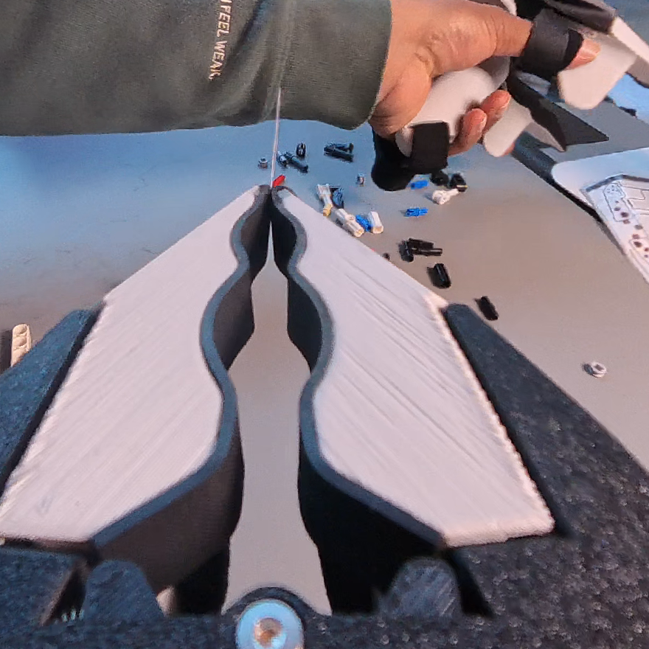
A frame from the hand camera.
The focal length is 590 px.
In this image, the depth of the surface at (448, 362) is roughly 89 millimeters.
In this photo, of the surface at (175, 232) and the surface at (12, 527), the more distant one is the surface at (175, 232).
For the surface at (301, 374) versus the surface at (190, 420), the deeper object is the surface at (301, 374).
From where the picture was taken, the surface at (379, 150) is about 365 millimeters away.
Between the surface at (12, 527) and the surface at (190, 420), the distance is 23 millimeters.
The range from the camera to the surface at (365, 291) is 101 millimeters.
